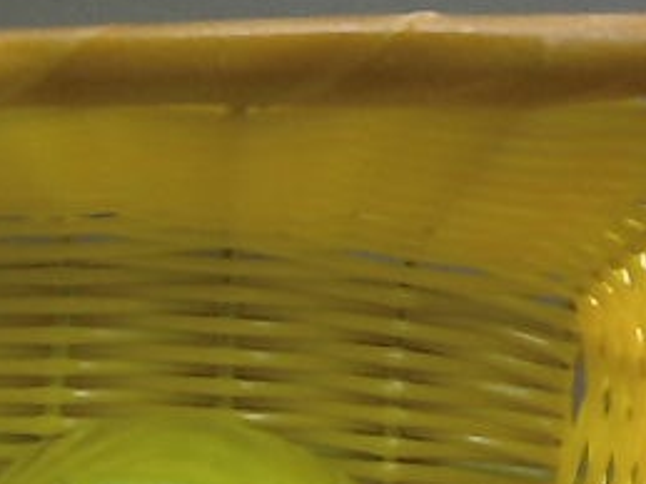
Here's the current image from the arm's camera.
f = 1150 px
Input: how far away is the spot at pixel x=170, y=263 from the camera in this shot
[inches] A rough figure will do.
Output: Roughly 8 in.
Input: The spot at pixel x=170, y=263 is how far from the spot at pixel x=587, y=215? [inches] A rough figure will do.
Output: Around 3 in.
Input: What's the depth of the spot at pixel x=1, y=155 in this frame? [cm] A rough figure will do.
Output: 18 cm from the camera.
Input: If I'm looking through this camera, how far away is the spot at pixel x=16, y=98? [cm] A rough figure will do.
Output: Maybe 16 cm.
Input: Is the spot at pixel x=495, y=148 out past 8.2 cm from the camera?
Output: yes
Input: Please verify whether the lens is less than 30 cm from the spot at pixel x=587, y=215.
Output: yes
